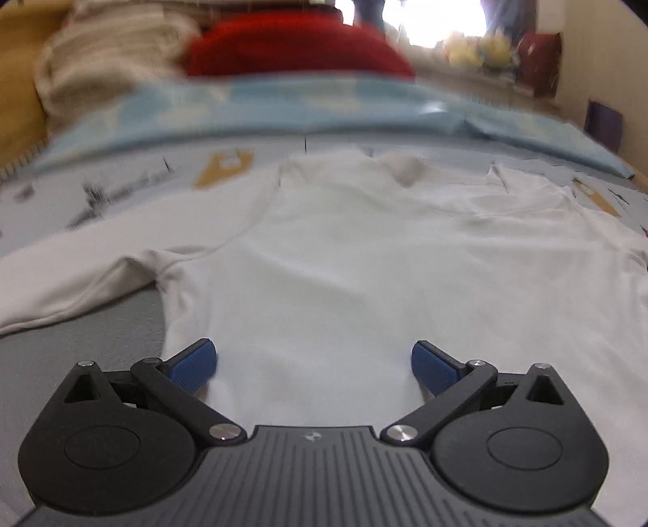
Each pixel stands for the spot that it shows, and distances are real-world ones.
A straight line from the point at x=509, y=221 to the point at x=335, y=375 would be 9.3 inches long.
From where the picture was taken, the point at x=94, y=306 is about 6.5 inches away.
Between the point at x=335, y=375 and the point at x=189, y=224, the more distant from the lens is the point at x=189, y=224.
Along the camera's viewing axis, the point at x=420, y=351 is 5.1 inches out.
